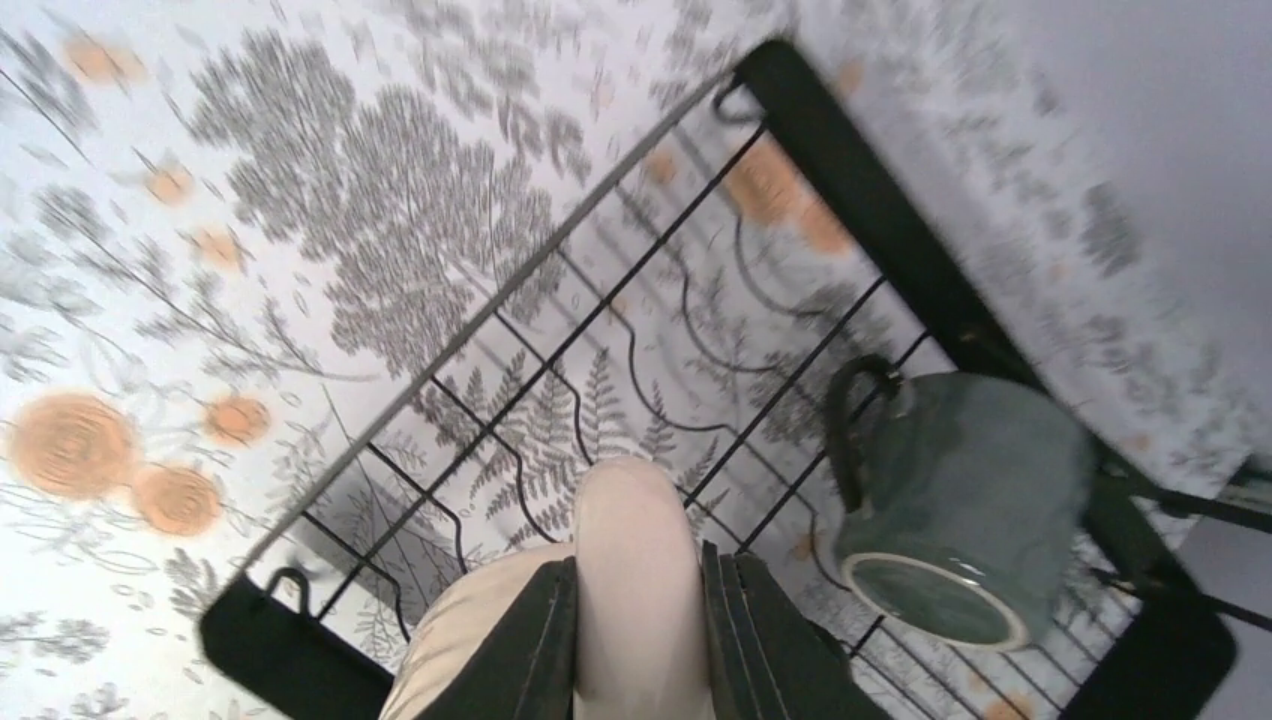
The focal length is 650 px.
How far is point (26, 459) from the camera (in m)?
0.238
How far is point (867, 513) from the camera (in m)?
0.257
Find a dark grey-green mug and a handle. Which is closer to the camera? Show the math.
Dark grey-green mug: at (965, 473), depth ≈ 25.0 cm
Handle: at (872, 366), depth ≈ 28.3 cm
Compare the depths: 25.0 < 28.3
Answer: dark grey-green mug
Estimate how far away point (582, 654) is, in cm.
8.4
